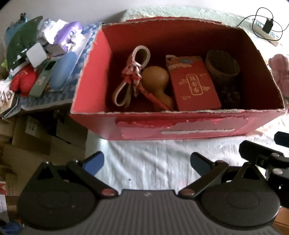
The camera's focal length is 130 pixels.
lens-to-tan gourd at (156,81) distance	9.5in
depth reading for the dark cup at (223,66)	10.4in
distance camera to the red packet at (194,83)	9.3in
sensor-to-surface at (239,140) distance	9.2in
